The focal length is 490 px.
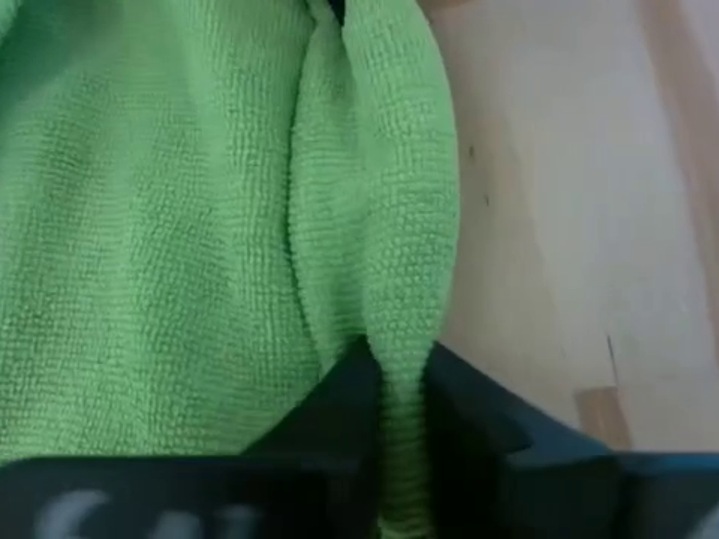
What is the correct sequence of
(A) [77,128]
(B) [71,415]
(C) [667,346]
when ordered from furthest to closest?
(A) [77,128]
(B) [71,415]
(C) [667,346]

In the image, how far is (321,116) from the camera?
4.90 inches

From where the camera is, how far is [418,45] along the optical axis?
0.111 metres

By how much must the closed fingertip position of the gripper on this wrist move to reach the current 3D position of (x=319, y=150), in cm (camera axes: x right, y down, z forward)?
(-1.7, -5.0, 1.1)

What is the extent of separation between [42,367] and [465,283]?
0.109m

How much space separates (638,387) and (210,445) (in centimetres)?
9.0

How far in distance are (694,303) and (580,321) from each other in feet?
0.069

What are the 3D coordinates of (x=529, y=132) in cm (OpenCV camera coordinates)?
(3.7, -3.0, 10.8)

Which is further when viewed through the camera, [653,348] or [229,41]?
[229,41]

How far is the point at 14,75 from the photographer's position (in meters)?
0.153

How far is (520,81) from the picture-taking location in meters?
0.110

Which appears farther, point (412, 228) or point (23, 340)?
point (23, 340)

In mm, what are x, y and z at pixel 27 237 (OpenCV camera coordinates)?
(-94, -9, 133)

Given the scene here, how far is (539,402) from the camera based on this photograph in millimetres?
96

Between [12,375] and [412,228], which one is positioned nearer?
[412,228]

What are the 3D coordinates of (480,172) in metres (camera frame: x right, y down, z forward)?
(0.027, -0.021, 0.108)

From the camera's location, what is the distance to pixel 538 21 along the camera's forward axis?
11.1cm

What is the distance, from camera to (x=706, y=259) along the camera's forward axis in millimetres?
95

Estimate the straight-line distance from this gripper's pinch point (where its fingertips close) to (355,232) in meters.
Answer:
0.030

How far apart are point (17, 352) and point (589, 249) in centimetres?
14.1

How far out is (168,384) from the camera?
0.370 ft

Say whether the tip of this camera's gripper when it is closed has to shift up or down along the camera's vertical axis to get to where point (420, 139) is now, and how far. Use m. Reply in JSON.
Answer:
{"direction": "up", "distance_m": 0.048}

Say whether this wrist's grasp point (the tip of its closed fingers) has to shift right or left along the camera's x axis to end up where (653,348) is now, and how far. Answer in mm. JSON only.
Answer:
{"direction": "right", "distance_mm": 49}

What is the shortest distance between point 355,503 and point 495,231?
2.77 inches

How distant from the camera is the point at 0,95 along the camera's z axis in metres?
0.152

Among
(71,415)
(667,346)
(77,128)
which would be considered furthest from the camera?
(77,128)

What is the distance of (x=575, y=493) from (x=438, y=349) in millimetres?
54
